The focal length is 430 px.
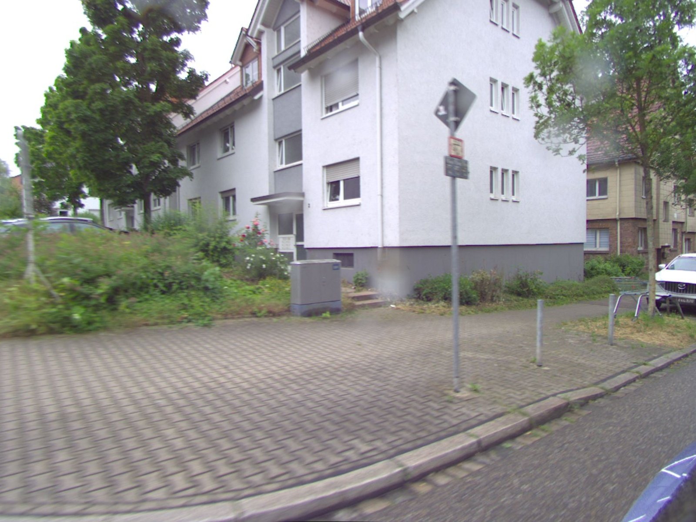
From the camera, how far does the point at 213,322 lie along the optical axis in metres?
7.46

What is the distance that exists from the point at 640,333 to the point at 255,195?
41.9 ft

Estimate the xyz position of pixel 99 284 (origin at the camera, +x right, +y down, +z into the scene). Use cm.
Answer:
(-400, 36, 677)

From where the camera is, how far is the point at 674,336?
26.8 feet

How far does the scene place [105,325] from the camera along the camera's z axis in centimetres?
657

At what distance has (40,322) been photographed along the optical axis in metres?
6.11

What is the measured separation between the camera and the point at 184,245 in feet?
32.2

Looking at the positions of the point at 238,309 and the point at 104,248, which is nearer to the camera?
the point at 104,248

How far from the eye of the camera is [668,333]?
8376mm

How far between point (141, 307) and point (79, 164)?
11805mm

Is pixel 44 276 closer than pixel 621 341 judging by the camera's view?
Yes

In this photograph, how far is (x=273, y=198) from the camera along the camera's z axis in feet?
47.0

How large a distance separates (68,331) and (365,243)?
24.9ft

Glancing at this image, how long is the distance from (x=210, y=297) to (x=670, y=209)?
28317 millimetres

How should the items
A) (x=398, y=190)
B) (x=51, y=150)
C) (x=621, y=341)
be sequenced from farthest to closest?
(x=51, y=150)
(x=398, y=190)
(x=621, y=341)

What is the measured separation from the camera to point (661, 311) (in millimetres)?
11124

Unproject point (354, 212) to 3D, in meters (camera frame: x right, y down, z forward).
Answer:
(0.18, -1.35, 12.35)

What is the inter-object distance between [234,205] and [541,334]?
1394 cm

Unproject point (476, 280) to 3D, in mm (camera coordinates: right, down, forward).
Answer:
(3554, 516, 12145)

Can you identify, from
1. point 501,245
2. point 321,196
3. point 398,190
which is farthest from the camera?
point 501,245

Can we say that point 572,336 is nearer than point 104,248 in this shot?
No

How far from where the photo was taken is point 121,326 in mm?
6656

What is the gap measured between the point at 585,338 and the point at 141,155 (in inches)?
599
